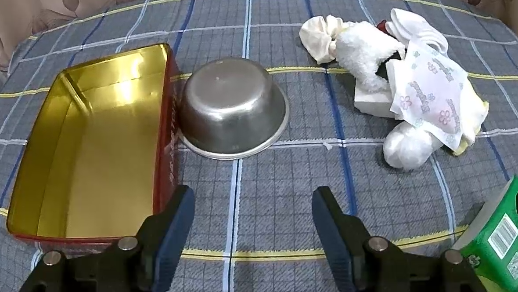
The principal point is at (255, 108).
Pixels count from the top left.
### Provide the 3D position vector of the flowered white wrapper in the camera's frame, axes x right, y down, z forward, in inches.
(7.0, -1.1, 8.6)

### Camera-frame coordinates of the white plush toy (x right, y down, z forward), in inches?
(4.5, -2.5, 10.0)

